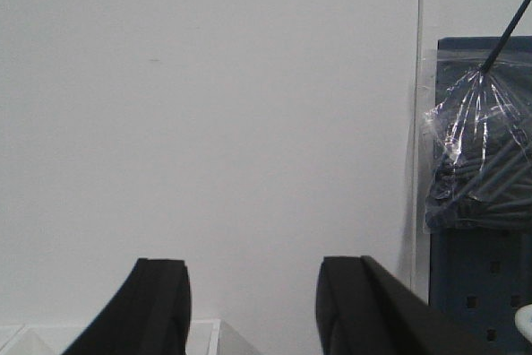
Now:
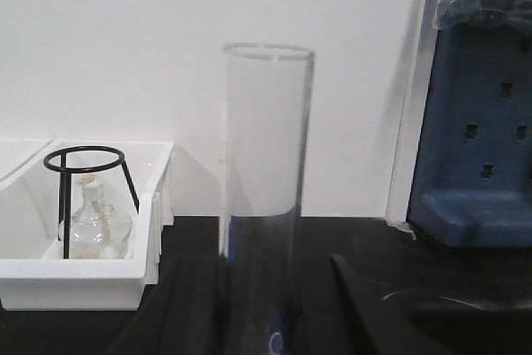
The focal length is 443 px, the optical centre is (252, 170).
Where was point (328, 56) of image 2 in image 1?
[343, 244]
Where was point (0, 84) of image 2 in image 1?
[83, 281]
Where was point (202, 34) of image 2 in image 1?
[242, 233]
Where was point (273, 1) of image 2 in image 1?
[296, 206]
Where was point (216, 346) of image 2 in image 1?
on the gripper
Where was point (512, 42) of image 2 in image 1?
[493, 230]
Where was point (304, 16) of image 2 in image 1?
[321, 215]
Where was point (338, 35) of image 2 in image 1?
[350, 228]
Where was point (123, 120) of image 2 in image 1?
hidden
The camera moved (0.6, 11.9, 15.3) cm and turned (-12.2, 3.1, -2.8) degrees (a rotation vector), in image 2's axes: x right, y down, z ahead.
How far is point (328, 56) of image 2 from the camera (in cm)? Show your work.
Match in image 1: (343, 244)
Lens distortion: small
With the camera's turn undone = (343, 244) rotated by (12.2, -3.1, 2.8) degrees = (316, 152)
Shift in y = 152 − 56 = 96 px
Pixels from centre = 152 − 170 = -18 px
Depth = (focal length × move down − pixels from centre × move ahead) ÷ shift = (443 × 11.9 − (-18) × 15.3) ÷ 96 = (5271.7 − (-275.4)) ÷ 96 = 5547.1 ÷ 96 = 57.8 cm
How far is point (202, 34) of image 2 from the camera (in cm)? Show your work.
Match in image 1: (242, 233)
Lens distortion: small
With the camera's turn undone = (242, 233) rotated by (12.2, -3.1, 2.8) degrees = (217, 137)
Shift in y = 137 − 34 = 103 px
Pixels from centre = 137 − 170 = -33 px
Depth = (focal length × move down − pixels from centre × move ahead) ÷ shift = (443 × 11.9 − (-33) × 15.3) ÷ 103 = (5271.7 − (-504.9)) ÷ 103 = 5776.6 ÷ 103 = 56.1 cm
